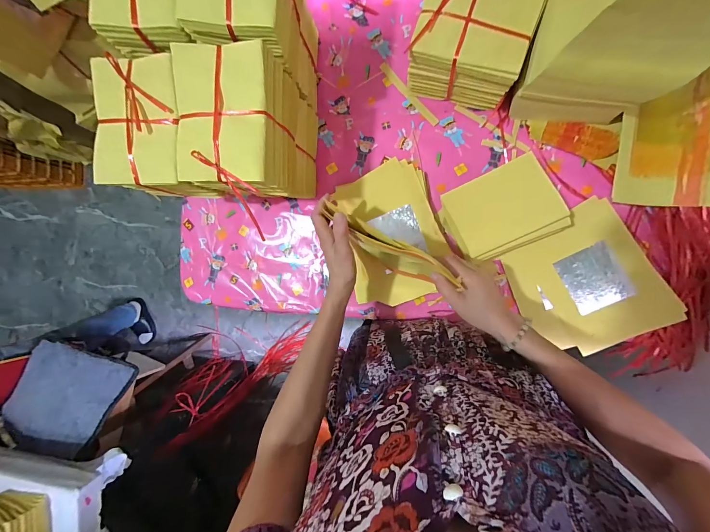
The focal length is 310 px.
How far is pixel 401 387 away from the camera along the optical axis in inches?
12.90

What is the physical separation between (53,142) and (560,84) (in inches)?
62.07

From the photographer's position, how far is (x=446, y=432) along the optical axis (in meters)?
0.245

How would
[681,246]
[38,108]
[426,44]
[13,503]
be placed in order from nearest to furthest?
1. [426,44]
2. [681,246]
3. [13,503]
4. [38,108]

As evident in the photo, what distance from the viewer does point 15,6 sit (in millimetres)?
454

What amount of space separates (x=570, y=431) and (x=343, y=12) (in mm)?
756

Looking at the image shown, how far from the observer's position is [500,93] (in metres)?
0.504

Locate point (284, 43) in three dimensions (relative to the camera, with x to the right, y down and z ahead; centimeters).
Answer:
(-9.3, -29.4, 41.0)

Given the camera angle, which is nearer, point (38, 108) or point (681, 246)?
point (681, 246)

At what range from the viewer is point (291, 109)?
0.462 m

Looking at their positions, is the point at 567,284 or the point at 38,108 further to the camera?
the point at 38,108

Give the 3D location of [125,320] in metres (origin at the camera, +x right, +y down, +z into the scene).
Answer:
(-1.046, 0.247, 1.419)

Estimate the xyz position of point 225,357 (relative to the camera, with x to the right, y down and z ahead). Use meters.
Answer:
(-0.614, 0.436, 1.479)

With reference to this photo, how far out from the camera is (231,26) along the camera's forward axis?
0.367 m

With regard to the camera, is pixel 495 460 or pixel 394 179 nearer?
pixel 495 460

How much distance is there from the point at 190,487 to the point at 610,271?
196.0cm

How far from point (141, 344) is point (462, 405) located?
67.37 inches

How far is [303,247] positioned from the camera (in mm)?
644

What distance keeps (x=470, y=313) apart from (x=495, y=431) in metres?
0.224

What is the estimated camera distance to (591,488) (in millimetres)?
185

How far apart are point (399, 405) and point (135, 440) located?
4.291 ft

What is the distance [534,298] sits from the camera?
0.573 meters

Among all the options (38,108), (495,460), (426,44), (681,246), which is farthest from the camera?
(38,108)
